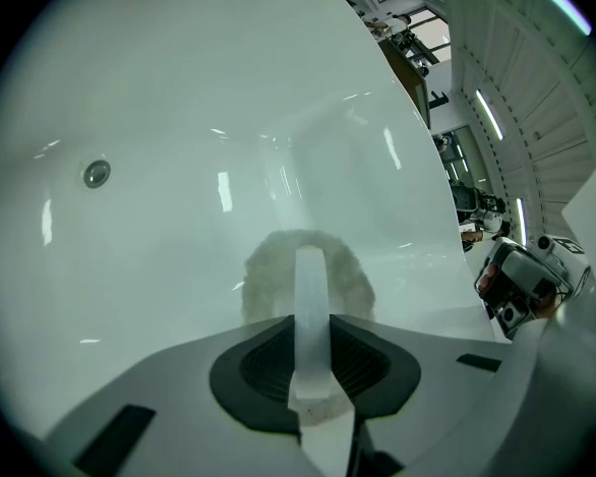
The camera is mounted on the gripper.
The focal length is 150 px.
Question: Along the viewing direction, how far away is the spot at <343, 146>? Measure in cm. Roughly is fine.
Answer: 42 centimeters.

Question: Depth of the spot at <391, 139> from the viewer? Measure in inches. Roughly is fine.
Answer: 14 inches.

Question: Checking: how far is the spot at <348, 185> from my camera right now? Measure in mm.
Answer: 429 millimeters.

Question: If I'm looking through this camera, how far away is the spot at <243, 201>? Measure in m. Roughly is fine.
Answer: 0.40 meters.

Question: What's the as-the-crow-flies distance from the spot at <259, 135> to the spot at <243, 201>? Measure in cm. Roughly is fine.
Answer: 23 centimeters.

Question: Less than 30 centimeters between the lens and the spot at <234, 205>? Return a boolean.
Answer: False

